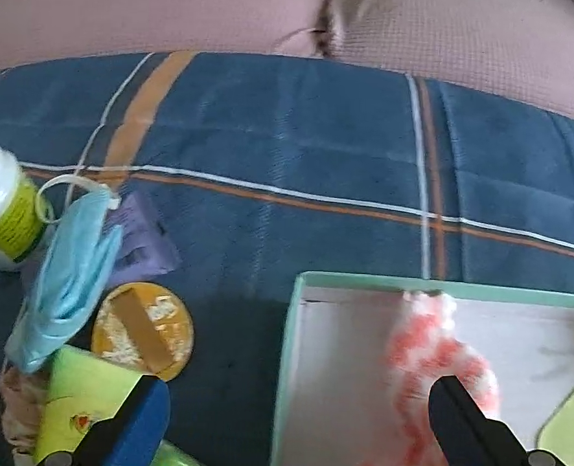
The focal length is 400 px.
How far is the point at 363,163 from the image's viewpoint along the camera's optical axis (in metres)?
0.255

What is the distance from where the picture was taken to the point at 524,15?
15.97 inches

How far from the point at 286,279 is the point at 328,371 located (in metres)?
0.055

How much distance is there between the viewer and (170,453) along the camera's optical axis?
13.4cm

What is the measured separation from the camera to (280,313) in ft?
0.666

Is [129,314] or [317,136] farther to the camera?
[317,136]

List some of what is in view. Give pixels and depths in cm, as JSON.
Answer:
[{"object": "pink-and-white fluffy sock", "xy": [427, 452], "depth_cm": 13.3}, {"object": "round orange tin", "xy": [143, 329], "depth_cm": 18.0}, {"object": "blue face mask", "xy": [64, 277], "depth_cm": 14.7}, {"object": "blue plaid blanket", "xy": [298, 142], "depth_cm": 26.3}]

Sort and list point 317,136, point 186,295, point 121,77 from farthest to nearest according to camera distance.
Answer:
point 121,77, point 317,136, point 186,295

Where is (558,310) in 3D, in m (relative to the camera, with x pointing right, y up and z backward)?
(0.155, -0.040, -0.185)

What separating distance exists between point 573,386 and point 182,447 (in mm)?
217

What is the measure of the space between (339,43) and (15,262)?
0.361 meters

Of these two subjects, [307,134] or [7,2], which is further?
[7,2]

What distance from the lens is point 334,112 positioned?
28.1 centimetres

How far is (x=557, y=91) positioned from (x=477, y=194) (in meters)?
0.227

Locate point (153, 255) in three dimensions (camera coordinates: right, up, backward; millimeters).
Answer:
(-70, -11, -200)

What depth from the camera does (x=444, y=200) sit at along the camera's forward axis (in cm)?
23.9

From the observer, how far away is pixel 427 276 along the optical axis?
0.696 ft

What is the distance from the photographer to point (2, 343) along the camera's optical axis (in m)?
0.190
